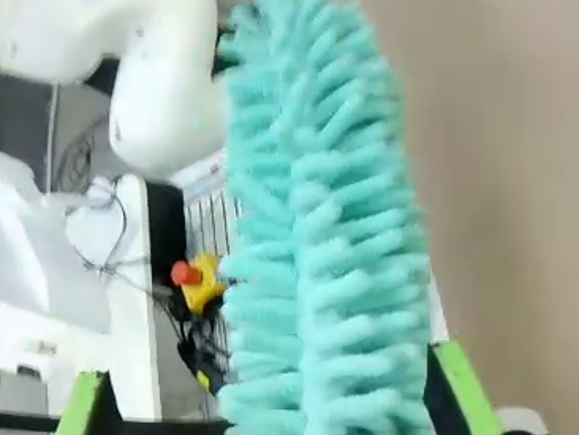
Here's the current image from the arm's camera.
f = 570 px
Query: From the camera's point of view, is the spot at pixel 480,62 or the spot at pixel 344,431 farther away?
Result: the spot at pixel 480,62
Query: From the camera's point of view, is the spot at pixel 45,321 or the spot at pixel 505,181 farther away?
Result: the spot at pixel 45,321
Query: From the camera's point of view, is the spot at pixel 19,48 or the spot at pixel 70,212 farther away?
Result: the spot at pixel 70,212
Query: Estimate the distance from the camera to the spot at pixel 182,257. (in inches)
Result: 41.6 inches
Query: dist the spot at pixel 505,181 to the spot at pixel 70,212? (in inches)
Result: 33.5 inches
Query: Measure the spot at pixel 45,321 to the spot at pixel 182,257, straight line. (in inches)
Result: 14.0 inches
